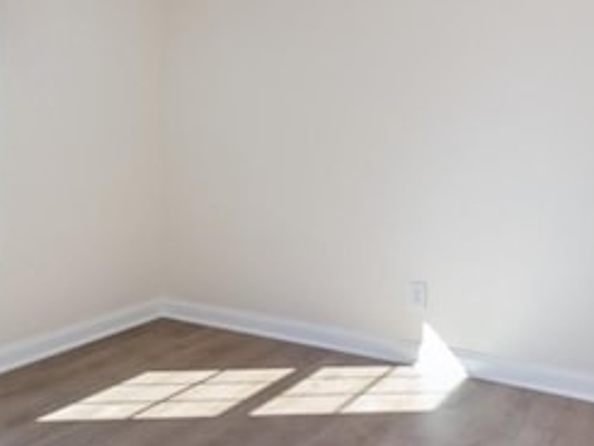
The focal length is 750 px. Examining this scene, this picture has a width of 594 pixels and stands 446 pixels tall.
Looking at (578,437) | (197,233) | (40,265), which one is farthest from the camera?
(197,233)

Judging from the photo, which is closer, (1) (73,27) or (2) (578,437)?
(2) (578,437)

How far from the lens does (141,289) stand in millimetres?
4624

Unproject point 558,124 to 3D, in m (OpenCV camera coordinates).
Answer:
(1.17, -0.46, 3.63)

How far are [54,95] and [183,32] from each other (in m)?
1.04

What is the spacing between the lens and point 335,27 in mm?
4079

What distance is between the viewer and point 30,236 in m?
3.78

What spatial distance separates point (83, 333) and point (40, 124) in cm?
120

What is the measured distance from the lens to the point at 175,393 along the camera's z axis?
351 cm

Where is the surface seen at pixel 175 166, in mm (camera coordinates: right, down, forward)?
(-777, -363, 4674)

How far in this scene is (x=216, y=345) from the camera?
425cm

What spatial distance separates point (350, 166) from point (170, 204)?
124cm

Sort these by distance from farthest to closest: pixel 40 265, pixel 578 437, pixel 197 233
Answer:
pixel 197 233 > pixel 40 265 > pixel 578 437

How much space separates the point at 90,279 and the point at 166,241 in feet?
2.22

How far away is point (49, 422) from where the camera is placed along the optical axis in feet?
10.1

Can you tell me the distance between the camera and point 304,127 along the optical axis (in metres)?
4.24

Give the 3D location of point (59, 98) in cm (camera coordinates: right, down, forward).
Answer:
(-128, -67, 387)

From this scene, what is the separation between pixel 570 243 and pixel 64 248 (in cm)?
252

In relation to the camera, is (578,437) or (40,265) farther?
(40,265)

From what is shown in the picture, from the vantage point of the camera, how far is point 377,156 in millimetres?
4065

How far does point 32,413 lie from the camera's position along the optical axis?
3.18 meters

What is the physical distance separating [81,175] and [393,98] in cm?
175
